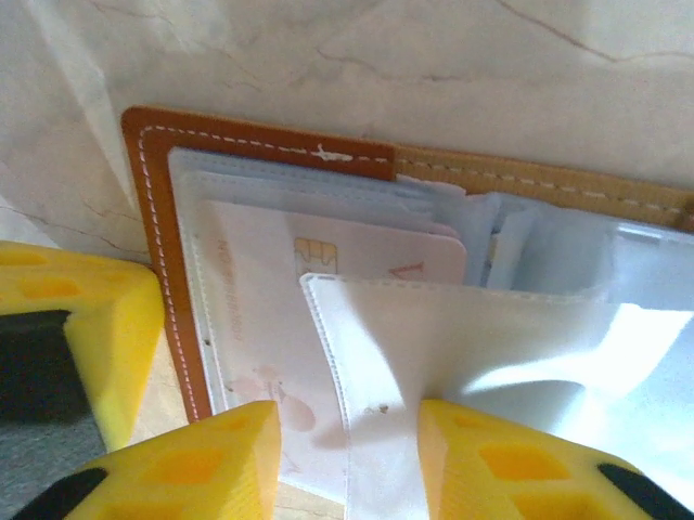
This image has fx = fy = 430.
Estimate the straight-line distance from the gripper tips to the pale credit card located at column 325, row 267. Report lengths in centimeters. 3.6 cm
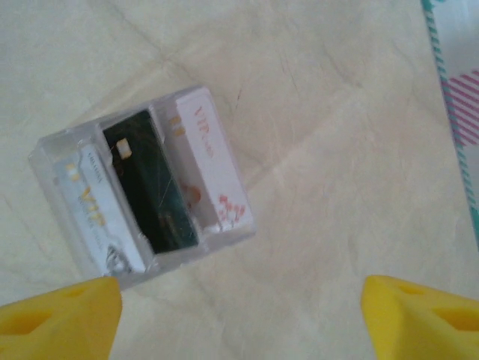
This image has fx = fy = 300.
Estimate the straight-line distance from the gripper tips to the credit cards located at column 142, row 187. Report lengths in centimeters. 11.5 cm
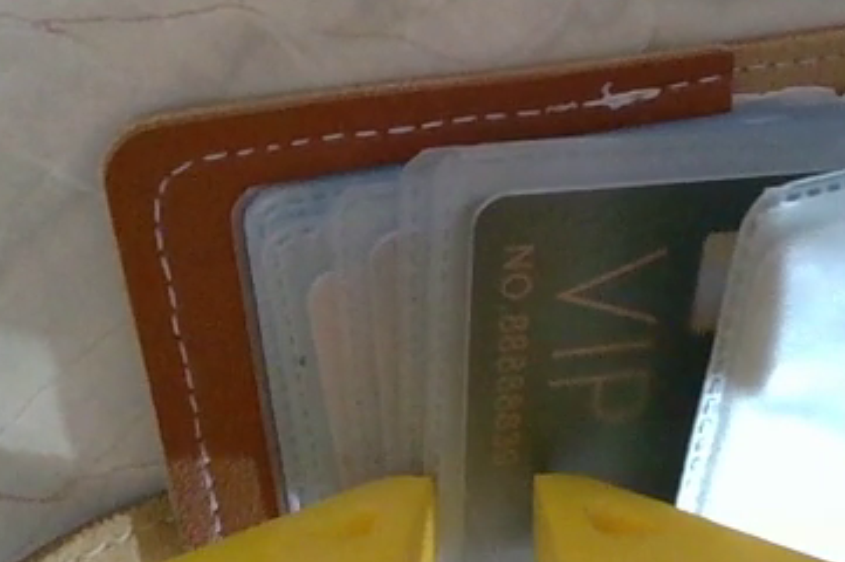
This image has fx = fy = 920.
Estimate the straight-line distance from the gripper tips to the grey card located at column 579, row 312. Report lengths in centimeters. 2.7 cm
